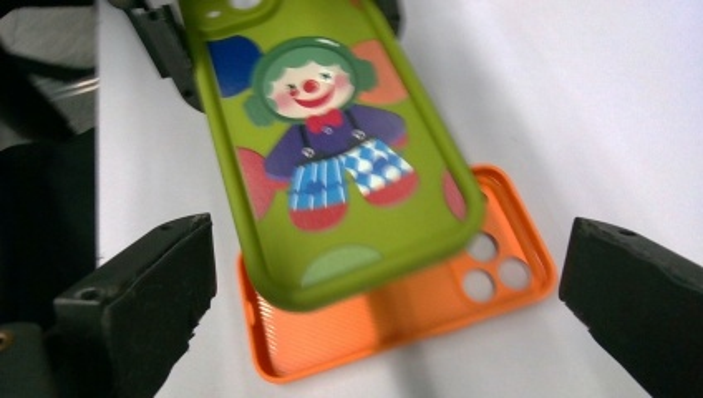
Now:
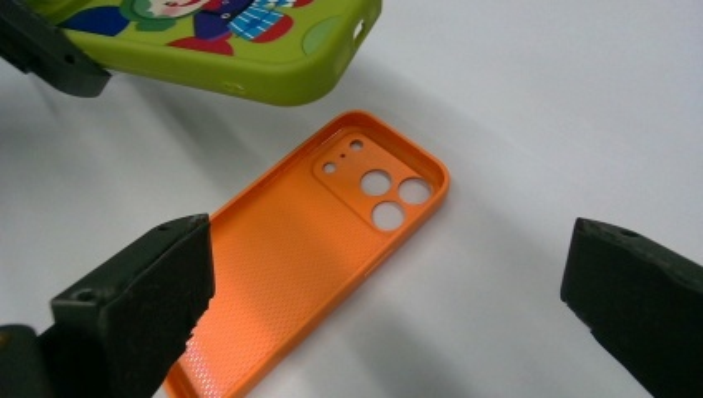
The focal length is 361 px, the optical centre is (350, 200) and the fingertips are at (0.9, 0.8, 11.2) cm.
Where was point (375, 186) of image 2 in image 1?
[480, 250]
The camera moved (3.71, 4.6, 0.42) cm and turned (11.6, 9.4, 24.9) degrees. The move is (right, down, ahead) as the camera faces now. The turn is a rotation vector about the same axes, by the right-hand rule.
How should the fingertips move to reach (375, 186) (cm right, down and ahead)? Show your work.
Match in image 1: (480, 250)
Lens distortion: small
With the camera's turn undone = (480, 250) rotated by (-11.6, -9.4, -24.9) degrees = (445, 274)
Parallax in y = 274 − 186 = 88 px
Pixels from centre = 274 − 200 = 74 px
Depth = (focal length × move down − pixels from centre × move ahead) ÷ parallax = (361 × 4.6 − 74 × 0.42) ÷ 88 = (1660.6 − 31.08) ÷ 88 = 1629.52 ÷ 88 = 18.5 cm
Right of the camera = (x − centre x) × depth ÷ focal length = (375 − 350) × 18.5 ÷ 361 = 1.3 cm
Down from the camera = (y − centre y) × depth ÷ focal length = (186 − 200) × 18.5 ÷ 361 = -0.7 cm
Offset = (right, down, depth) − fingertips = (1.3, -0.7, 18.5) − (0.9, 0.8, 11.2) = (0.4, -1.5, 7.3) cm
Between the fingers? no
